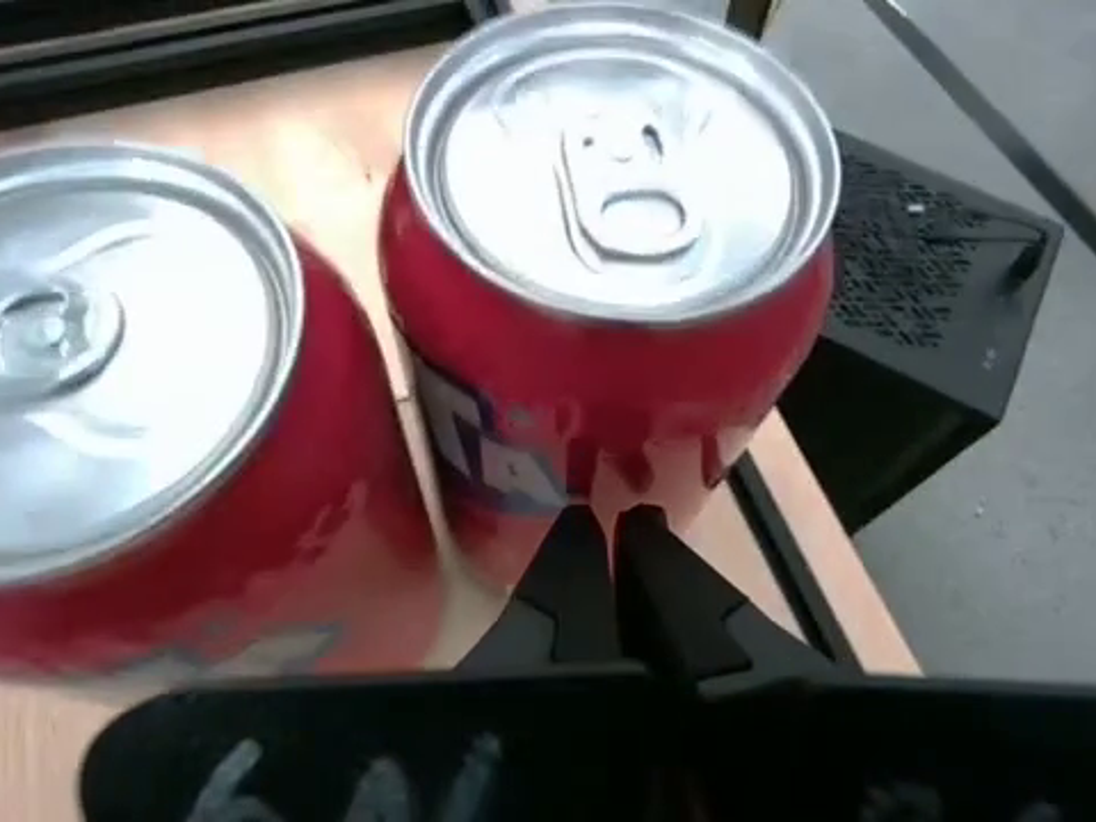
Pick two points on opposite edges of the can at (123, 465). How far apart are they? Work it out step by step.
True size ≈ 6.2 cm
Endpoints: (123, 144), (123, 672)
Apparent size = 672 − 144 = 528 px
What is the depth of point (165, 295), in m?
0.08
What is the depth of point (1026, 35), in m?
1.66
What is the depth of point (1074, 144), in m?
1.50
